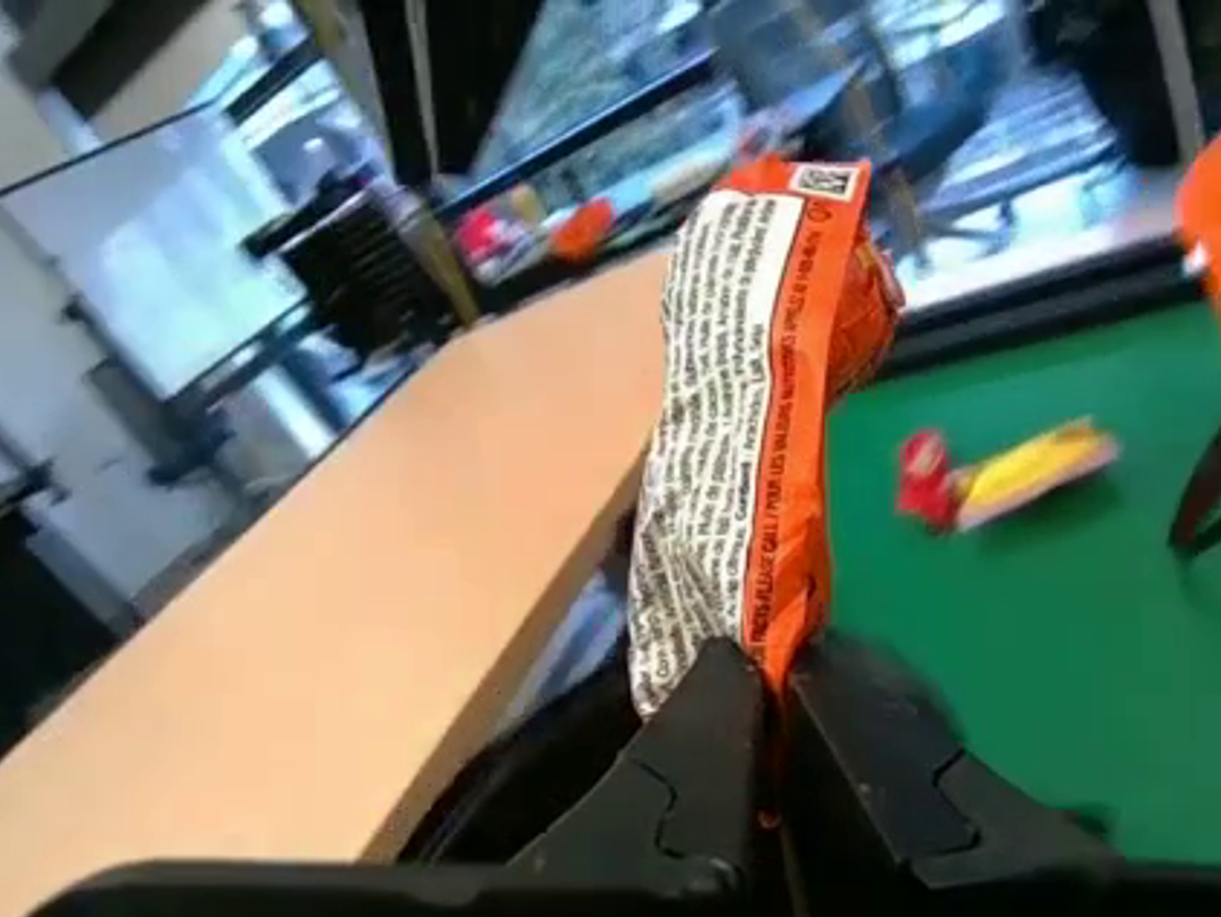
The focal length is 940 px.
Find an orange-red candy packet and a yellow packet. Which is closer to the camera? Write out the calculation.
Orange-red candy packet: at (785, 299), depth ≈ 11.2 cm
Yellow packet: at (1074, 449), depth ≈ 45.9 cm
Comparison: 11.2 < 45.9
Closer: orange-red candy packet
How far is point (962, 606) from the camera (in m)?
0.44
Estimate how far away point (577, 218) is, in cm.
227.3
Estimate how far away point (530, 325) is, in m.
1.34
